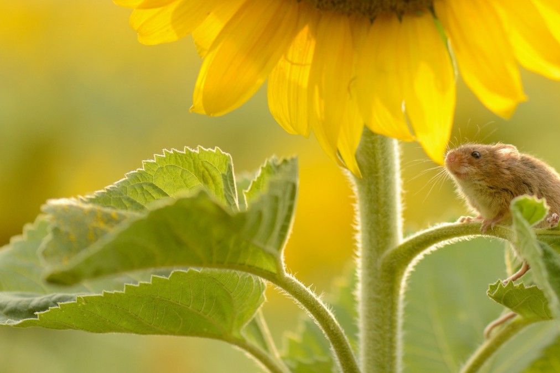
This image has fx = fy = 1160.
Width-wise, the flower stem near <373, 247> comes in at 17 millimetres.
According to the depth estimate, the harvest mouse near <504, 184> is 538 millimetres from the camera.
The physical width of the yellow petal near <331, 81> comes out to 16 millimetres.
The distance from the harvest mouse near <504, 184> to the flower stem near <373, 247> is 96 millimetres.
